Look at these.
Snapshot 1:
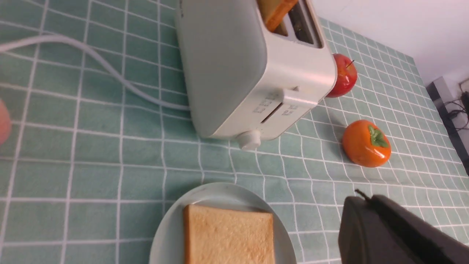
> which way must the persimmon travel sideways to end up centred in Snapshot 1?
Left
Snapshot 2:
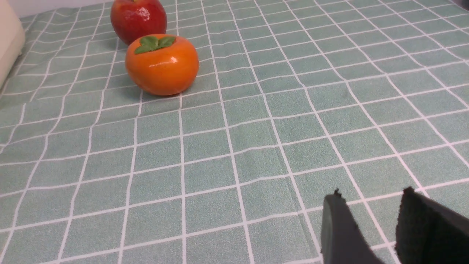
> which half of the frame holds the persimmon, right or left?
Left
